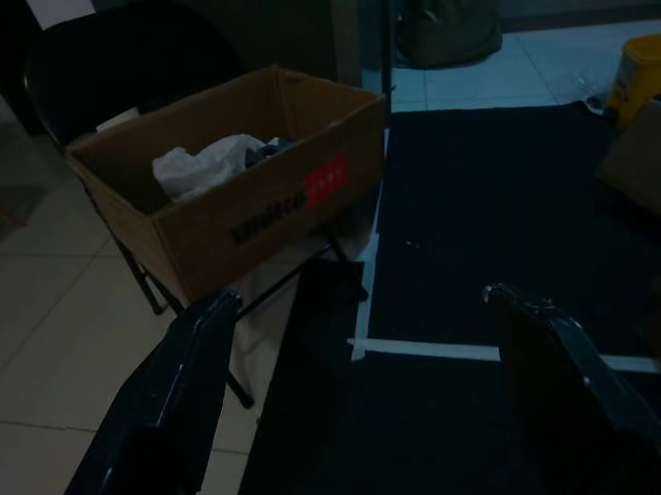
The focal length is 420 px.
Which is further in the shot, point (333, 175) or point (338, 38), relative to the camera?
point (338, 38)

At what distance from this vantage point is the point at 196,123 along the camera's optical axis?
83.1 centimetres

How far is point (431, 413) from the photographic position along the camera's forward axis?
869 mm

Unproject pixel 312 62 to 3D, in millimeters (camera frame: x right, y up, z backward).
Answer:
(-50, 422, -976)

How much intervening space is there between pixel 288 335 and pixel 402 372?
0.30 metres

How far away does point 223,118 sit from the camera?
0.86 m

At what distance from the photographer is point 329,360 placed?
0.99m

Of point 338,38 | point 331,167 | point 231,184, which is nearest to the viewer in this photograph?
point 231,184

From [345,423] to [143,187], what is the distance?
2.040 feet

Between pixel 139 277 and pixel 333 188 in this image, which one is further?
pixel 139 277

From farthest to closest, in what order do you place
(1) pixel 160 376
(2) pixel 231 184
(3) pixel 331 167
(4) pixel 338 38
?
(4) pixel 338 38, (3) pixel 331 167, (2) pixel 231 184, (1) pixel 160 376

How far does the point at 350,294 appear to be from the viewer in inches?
44.78

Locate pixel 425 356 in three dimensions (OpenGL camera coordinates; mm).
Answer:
(207, -254, -967)

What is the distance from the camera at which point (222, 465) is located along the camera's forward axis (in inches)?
33.52

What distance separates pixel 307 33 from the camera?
933mm

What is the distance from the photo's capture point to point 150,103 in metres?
0.90

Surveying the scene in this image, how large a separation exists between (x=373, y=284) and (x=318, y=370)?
0.29 metres

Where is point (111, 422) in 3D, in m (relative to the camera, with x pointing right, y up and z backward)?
(-0.035, -0.028, -0.066)

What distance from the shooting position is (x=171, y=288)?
636mm

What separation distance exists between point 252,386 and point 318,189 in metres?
0.52

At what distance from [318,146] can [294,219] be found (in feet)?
0.40

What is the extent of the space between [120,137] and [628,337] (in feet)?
3.70
